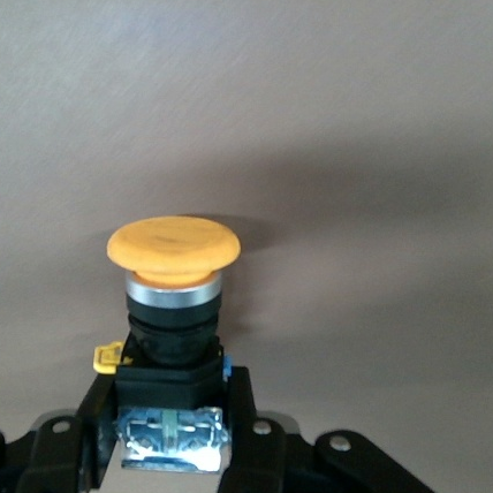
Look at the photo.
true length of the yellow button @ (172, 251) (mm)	36
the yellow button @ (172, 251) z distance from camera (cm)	11.7
